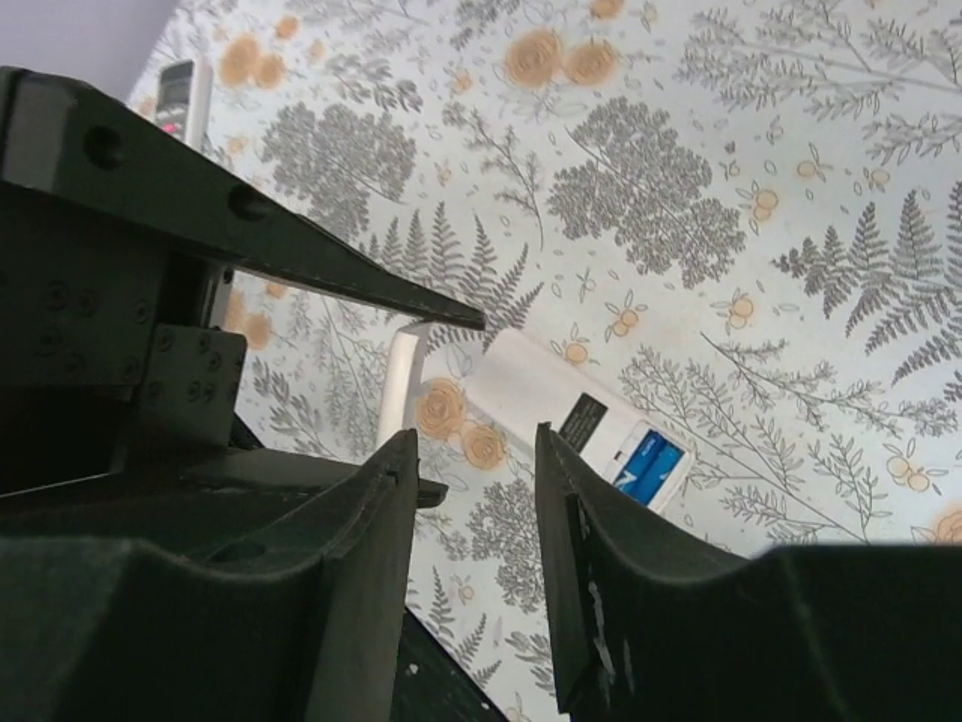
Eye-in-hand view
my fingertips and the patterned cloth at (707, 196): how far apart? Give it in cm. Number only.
24.9
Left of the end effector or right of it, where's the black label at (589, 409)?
right
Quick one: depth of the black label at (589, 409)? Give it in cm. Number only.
32.7
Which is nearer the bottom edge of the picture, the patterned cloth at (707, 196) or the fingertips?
the fingertips
